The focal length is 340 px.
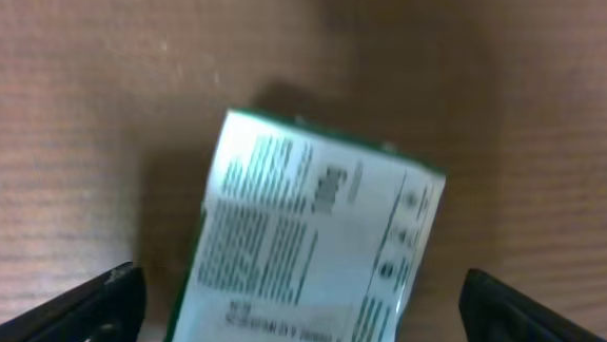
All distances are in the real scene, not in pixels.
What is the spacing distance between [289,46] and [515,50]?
7.9cm

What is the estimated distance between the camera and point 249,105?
0.107 m

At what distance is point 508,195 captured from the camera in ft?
0.385

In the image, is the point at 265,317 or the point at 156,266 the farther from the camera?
the point at 156,266

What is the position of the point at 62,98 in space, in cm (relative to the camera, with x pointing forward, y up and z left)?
(10.1, 2.2, 7.3)

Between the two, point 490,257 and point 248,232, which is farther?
point 490,257

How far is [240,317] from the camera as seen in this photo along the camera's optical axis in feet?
0.238

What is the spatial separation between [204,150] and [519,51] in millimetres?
112

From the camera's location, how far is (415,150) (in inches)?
4.48

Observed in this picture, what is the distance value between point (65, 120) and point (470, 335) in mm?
130

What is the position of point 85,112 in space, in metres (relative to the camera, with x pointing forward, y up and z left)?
(0.102, 0.018, 0.066)

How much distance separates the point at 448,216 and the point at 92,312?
4.10 inches

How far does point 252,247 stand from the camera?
0.238 ft

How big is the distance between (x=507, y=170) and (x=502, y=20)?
52 mm

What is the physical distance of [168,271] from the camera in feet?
0.343

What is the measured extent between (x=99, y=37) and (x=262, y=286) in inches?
3.51

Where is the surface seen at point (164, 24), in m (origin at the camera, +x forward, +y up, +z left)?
(0.104, 0.045, 0.043)

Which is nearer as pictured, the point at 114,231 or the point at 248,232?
the point at 248,232

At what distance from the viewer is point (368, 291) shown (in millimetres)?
75

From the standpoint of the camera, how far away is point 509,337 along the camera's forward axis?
75mm

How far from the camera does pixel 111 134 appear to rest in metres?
0.103
